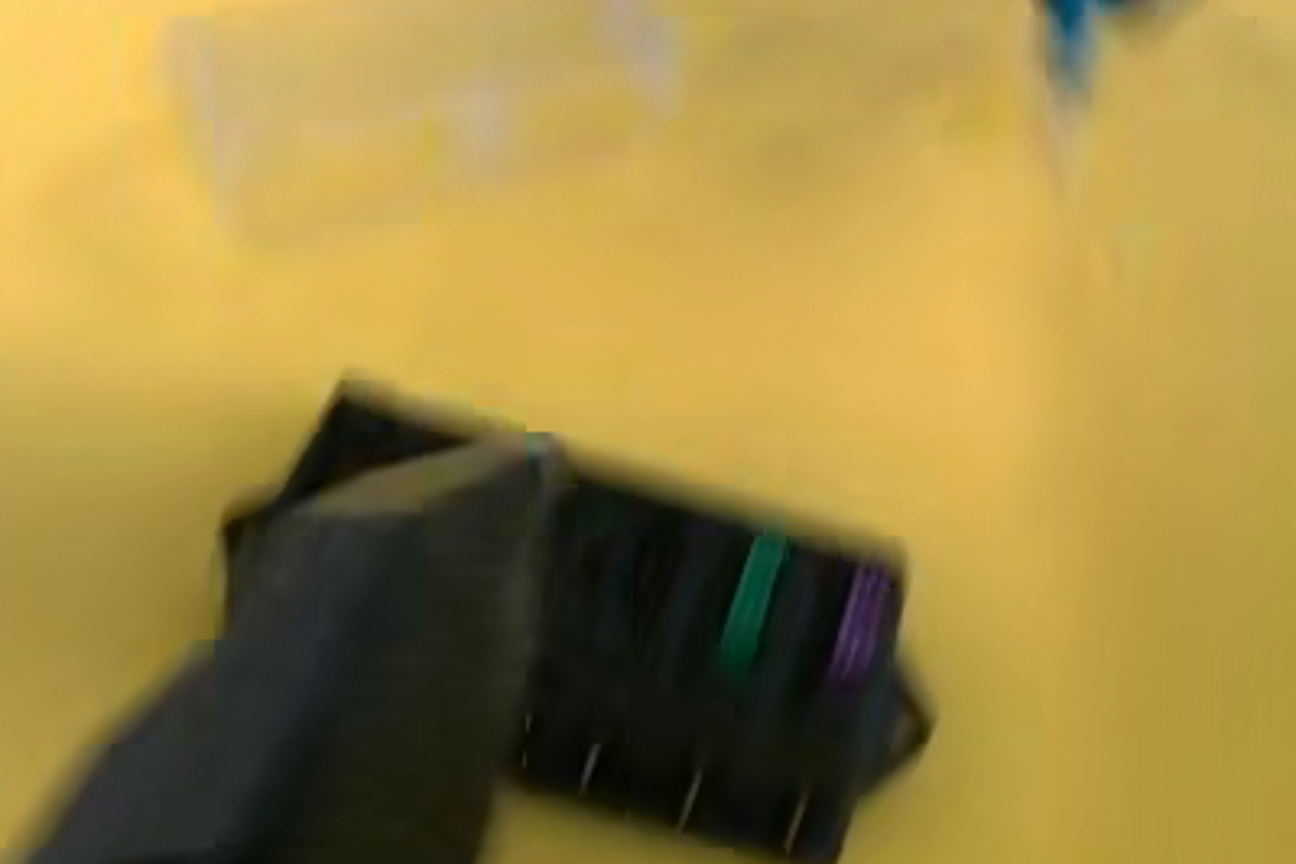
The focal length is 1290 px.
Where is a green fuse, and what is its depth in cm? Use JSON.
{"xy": [751, 602], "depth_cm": 18.8}
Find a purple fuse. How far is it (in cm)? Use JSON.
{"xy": [862, 622], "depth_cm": 19.0}
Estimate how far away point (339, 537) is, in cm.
7.3
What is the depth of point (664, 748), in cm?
17.9
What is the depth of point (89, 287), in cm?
22.5
